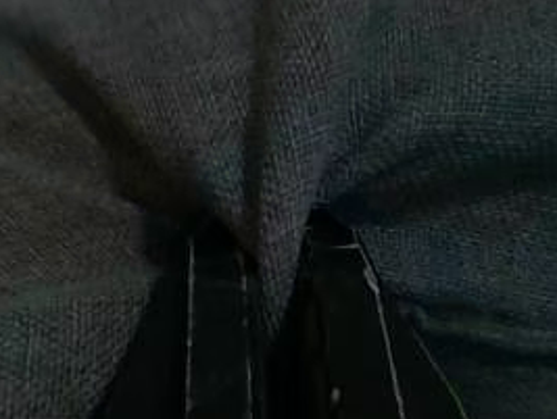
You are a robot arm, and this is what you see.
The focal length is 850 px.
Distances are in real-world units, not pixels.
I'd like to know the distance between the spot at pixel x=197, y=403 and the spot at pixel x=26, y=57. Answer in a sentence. It's about 73 mm.
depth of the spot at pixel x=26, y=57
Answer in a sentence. Its depth is about 125 mm.
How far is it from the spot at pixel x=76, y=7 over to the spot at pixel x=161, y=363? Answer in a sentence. They're about 68 mm apart.
